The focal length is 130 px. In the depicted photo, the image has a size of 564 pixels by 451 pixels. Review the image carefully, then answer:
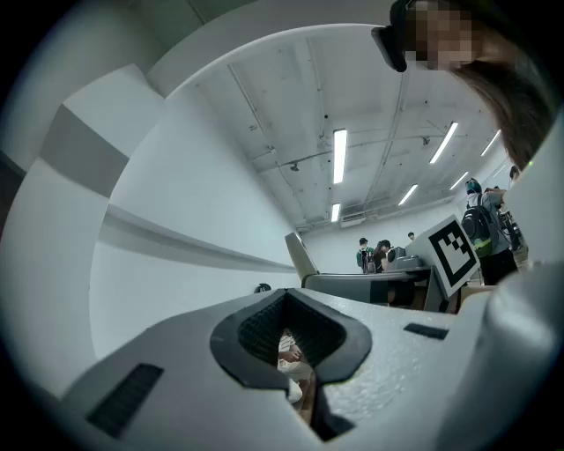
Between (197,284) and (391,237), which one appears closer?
(197,284)

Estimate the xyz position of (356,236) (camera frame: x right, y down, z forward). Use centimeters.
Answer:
(297.1, 48.5, 496.8)

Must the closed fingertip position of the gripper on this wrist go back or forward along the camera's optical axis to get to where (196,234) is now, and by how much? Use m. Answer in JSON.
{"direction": "forward", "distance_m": 0.721}

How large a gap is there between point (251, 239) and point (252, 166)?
4.405ft

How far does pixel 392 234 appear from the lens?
14.848 ft

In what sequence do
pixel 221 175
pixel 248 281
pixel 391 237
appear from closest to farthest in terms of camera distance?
pixel 221 175, pixel 248 281, pixel 391 237

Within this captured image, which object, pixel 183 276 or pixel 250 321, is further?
pixel 183 276

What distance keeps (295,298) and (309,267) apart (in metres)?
0.051

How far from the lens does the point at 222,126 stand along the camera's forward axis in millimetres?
1416

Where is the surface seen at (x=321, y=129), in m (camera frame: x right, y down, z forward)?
(0.615, -1.540, 1.827)

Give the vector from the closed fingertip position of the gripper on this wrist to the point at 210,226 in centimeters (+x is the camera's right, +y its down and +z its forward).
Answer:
(-58.5, -3.5, 86.9)

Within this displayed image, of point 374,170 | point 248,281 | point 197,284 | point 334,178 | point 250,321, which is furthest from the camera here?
point 374,170

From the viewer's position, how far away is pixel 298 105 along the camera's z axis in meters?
1.476

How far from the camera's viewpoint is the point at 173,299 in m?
0.650

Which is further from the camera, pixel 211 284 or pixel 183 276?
pixel 211 284

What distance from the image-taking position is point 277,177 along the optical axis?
8.687ft

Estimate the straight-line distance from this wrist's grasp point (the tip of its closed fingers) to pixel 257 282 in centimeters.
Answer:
186.6

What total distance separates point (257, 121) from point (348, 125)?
1.524 meters

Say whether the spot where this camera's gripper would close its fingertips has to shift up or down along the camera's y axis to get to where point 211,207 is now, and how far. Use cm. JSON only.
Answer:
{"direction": "up", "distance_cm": 19.9}

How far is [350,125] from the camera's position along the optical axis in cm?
181.9

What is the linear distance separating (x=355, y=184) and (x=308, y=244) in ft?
9.723

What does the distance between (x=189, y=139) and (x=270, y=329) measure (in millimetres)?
1359

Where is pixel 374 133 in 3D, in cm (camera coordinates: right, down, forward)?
(172.7, -173.2, 193.4)

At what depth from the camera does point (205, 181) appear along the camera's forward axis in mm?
1018

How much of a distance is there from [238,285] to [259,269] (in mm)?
603

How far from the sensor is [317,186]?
3314mm

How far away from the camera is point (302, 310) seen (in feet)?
0.271
